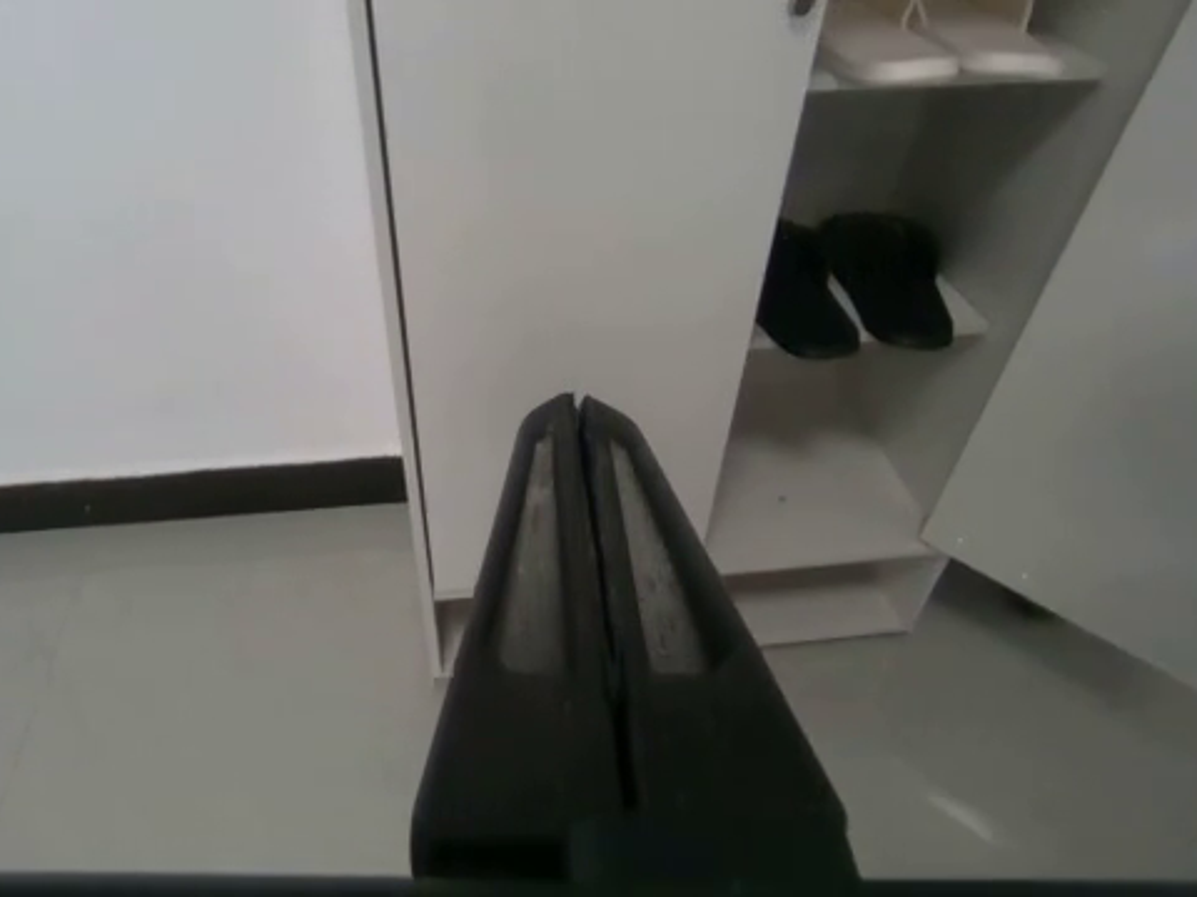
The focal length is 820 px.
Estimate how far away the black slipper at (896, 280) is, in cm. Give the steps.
True size ≈ 7.8 cm
Edge pixels: (846, 289), (937, 273)
Apparent size = sqrt((937 - 846)^2 + (289 - 273)^2) = 92 px
Distance from the camera = focal length * true size / apparent size = 820 * 7.8 / 92 = 69.5 cm
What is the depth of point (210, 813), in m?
0.696
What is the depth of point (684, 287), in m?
0.521
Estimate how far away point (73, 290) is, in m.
0.750
